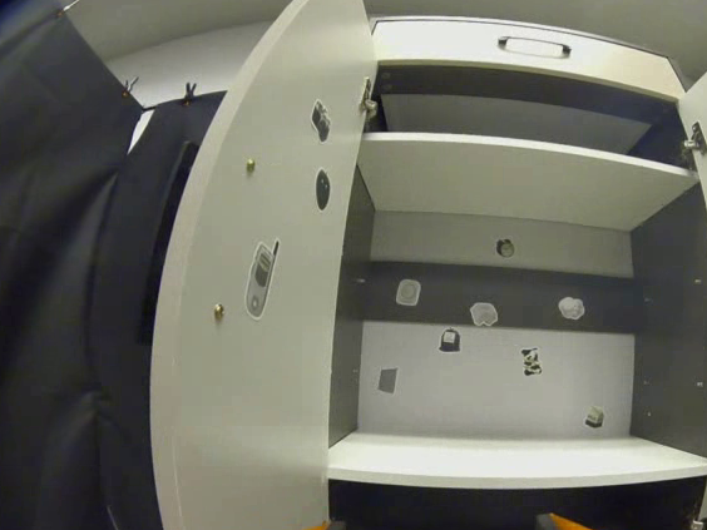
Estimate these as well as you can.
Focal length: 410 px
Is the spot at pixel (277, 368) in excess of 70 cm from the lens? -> no
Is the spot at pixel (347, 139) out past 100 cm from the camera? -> no
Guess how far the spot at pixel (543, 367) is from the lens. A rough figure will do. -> approximately 62 cm
